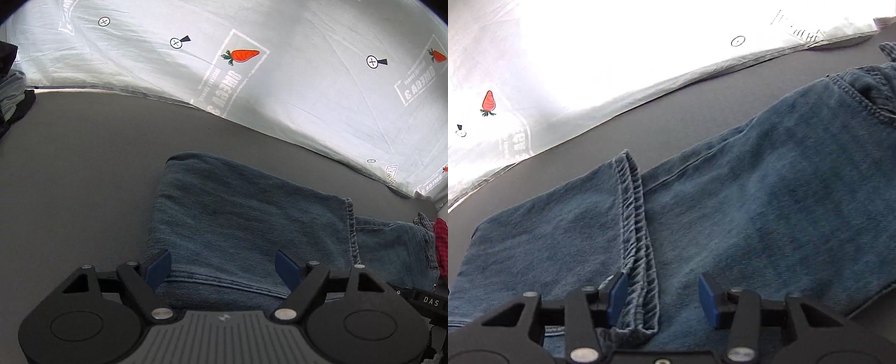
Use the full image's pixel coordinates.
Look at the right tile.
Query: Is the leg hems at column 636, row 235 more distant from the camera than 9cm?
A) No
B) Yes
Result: B) Yes
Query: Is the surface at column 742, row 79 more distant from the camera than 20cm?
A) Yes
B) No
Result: A) Yes
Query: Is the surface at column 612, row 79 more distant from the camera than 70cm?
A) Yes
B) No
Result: B) No
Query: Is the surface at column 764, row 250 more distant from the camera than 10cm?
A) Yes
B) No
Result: A) Yes
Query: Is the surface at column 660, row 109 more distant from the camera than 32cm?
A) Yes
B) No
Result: A) Yes
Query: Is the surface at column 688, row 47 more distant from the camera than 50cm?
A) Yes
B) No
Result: B) No
